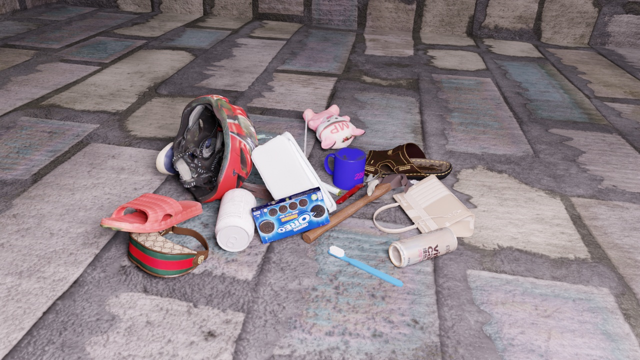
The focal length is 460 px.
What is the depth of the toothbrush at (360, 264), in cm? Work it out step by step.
Edges: (328, 248), (403, 284)
Real size across the line of sight ≈ 16.4 cm
Size in the image = √((403 - 328)² + (284 - 248)²) = 83 px
Distance from the camera = focal length · real size / size in the image = 460 · 16.4 / 83 = 90.9 cm
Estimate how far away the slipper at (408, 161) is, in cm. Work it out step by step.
Edges: (366, 158), (452, 167)
Real size across the line of sight ≈ 23.0 cm
Size in the image = √((452 - 366)² + (167 - 158)²) = 86 px
Distance from the camera = focal length · real size / size in the image = 460 · 23.0 / 86 = 123.0 cm
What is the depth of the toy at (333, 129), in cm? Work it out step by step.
Edges: (308, 108), (339, 148)
Real size across the line of sight ≈ 15.5 cm
Size in the image = √((339 - 308)² + (148 - 108)²) = 51 px
Distance from the camera = focal length · real size / size in the image = 460 · 15.5 / 51 = 139.8 cm
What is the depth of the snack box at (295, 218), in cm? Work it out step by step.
Edges: (255, 226), (325, 204)
Real size across the line of sight ≈ 15.2 cm
Size in the image = √((325 - 255)² + (226 - 204)²) = 73 px
Distance from the camera = focal length · real size / size in the image = 460 · 15.2 / 73 = 95.8 cm
